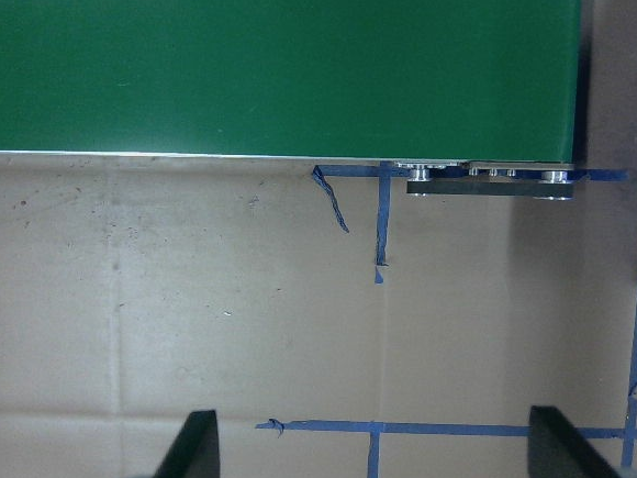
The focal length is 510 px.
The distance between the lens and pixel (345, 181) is 45.8 centimeters.
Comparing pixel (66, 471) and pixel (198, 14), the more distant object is pixel (66, 471).
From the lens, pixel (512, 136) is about 37.9 centimeters away.
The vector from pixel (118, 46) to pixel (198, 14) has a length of 6.5 centimeters.
